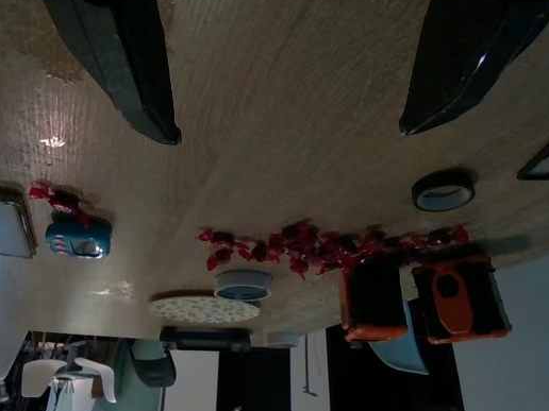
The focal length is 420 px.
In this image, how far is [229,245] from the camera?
0.434 m

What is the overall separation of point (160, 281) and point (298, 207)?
0.937 feet

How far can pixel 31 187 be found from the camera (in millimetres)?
336

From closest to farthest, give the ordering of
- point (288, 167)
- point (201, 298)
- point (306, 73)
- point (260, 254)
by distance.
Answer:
point (306, 73) → point (288, 167) → point (260, 254) → point (201, 298)

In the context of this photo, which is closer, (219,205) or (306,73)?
(306,73)

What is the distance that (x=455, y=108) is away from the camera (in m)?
0.090

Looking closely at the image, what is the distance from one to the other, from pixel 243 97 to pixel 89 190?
17.3 centimetres

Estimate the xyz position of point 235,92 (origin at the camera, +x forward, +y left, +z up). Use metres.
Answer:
(0.242, 0.023, 0.065)

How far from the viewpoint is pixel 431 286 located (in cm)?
47.3

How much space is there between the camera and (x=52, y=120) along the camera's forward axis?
25.9cm

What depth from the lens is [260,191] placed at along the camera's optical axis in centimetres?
35.2

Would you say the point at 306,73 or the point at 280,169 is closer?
the point at 306,73

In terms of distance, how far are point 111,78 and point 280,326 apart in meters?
0.825

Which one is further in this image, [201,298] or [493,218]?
[201,298]

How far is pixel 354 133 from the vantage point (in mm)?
280

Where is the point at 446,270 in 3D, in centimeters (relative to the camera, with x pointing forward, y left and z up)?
(46.5, -18.4, -6.9)

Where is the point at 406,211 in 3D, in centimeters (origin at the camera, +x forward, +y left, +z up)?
(39.2, -12.0, -0.5)

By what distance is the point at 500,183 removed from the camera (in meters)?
0.348

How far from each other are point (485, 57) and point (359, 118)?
194mm

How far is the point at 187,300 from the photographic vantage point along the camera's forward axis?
2.073 ft

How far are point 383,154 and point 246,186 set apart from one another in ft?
0.357

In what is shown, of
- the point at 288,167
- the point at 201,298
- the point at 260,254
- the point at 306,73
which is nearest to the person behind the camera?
the point at 306,73

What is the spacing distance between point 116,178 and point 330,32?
7.98 inches
